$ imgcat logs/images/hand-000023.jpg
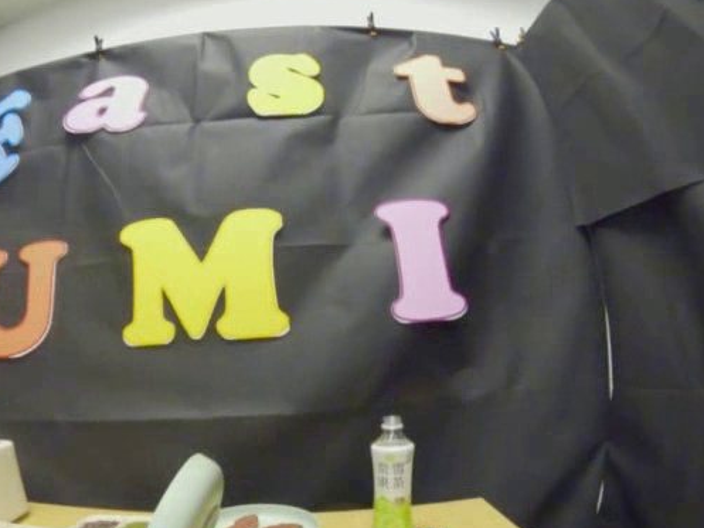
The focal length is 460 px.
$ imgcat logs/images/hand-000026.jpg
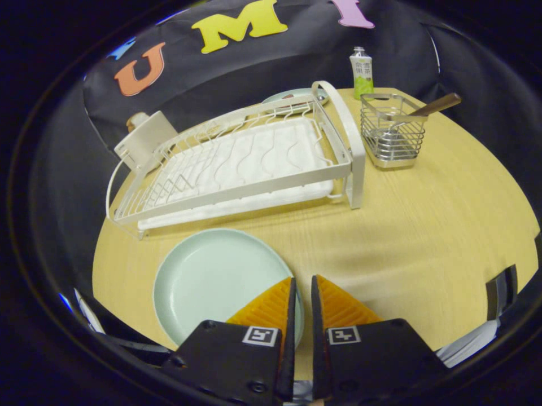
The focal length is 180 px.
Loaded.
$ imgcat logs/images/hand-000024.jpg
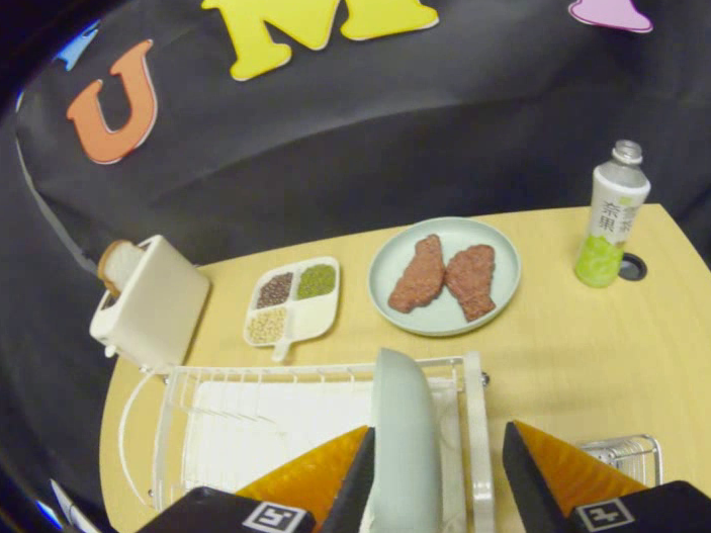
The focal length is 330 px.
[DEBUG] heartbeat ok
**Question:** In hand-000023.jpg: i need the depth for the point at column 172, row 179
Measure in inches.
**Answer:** 37.4 in

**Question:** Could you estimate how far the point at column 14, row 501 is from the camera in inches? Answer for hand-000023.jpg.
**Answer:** 20.2 in

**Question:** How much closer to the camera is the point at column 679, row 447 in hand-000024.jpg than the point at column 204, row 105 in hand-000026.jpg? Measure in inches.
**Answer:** 19.0 in

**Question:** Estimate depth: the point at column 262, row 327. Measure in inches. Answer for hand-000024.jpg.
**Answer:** 18.8 in

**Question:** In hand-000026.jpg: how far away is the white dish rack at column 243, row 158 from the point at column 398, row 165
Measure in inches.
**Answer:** 10.9 in

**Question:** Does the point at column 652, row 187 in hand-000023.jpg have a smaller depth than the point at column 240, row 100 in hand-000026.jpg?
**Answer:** no

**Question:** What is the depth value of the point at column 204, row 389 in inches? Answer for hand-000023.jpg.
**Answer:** 32.2 in

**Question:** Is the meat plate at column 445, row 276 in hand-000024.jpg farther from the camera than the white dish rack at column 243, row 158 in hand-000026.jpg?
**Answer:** yes

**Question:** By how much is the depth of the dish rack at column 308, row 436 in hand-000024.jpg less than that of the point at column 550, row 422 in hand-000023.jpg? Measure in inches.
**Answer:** 21.2 in

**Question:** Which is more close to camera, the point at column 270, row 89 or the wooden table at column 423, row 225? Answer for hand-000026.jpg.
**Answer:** the wooden table at column 423, row 225

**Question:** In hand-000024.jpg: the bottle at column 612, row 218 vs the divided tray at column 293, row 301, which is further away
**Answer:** the divided tray

